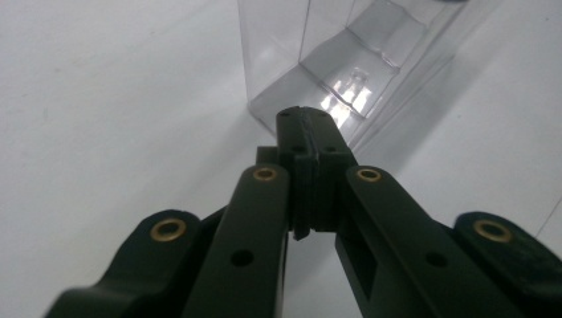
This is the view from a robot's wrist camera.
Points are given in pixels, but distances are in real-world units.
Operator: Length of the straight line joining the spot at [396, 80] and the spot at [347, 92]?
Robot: 3 centimetres
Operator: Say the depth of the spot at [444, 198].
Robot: 14 centimetres
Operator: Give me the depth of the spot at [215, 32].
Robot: 17 centimetres
